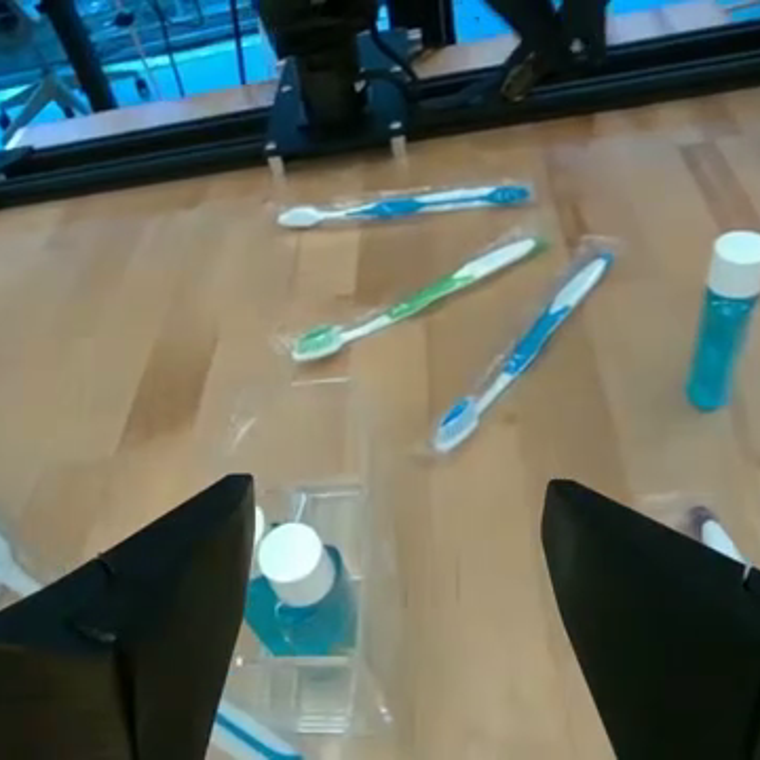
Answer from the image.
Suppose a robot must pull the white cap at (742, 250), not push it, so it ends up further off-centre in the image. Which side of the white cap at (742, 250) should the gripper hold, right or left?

right

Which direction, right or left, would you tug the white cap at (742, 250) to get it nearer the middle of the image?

left

